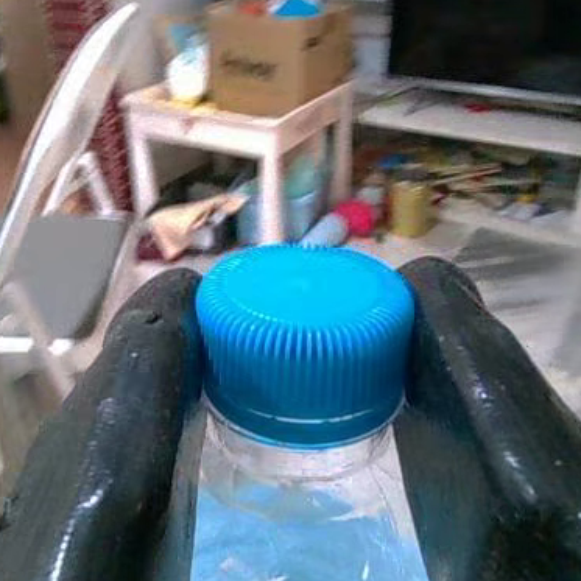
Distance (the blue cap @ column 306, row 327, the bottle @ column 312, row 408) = 10 millimeters
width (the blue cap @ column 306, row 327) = 26 millimeters
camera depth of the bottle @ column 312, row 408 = 77 millimeters
